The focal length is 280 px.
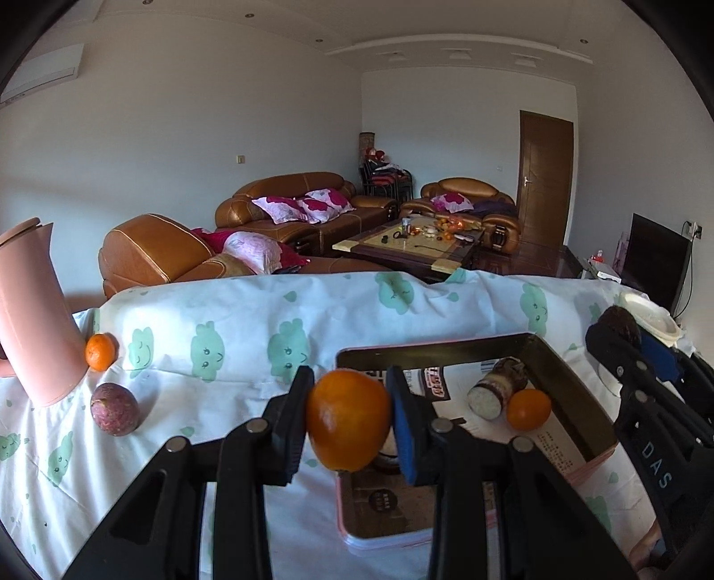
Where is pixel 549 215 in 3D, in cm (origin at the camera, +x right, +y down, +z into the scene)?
(308.3, -137.8, 320.7)

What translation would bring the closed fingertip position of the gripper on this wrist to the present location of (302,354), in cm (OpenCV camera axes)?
(-4.4, 1.3, 13.0)

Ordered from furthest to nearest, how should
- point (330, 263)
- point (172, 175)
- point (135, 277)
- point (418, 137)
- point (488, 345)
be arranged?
point (418, 137) > point (172, 175) > point (330, 263) > point (135, 277) > point (488, 345)

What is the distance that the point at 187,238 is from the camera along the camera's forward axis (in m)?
1.026

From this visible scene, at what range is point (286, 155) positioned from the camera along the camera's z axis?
2861 mm

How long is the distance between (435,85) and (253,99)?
9.296 feet

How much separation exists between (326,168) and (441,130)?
1.924m

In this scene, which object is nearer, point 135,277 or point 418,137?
point 135,277

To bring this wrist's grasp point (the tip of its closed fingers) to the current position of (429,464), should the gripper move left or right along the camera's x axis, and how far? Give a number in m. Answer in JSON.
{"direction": "right", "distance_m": 0.024}

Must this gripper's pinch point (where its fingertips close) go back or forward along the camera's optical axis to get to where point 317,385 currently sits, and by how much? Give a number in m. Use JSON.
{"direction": "back", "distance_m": 0.030}

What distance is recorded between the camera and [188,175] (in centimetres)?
193.9

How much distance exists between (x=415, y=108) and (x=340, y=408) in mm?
4737

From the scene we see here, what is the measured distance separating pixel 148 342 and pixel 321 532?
0.273 meters

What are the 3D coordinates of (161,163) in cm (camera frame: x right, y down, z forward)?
(-157.3, -118.6, 166.3)

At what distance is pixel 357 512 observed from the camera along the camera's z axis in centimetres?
13.6

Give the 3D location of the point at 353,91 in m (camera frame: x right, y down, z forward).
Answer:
(0.081, -3.529, 3.504)

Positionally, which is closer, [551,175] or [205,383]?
[205,383]

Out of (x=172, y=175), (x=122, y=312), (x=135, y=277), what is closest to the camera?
(x=122, y=312)

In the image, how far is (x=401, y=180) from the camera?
374.6 centimetres

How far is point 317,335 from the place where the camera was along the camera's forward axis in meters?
0.266

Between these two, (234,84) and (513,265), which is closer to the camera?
(234,84)

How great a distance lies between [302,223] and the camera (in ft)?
7.219

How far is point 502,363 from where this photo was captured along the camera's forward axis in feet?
0.731

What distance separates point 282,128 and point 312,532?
347.0cm

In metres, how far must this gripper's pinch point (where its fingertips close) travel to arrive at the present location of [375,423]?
0.041

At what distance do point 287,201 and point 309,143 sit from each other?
141.8cm

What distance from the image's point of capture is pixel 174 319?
0.263m
